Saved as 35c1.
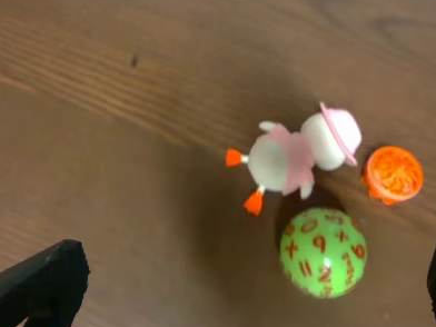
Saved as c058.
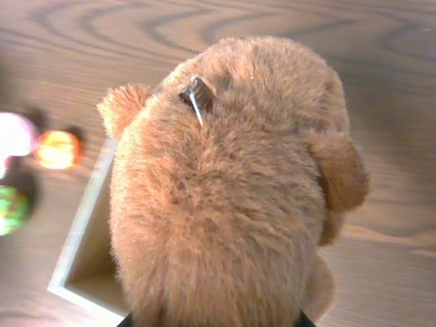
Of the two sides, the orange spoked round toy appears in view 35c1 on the right.
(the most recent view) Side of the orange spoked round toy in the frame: left.
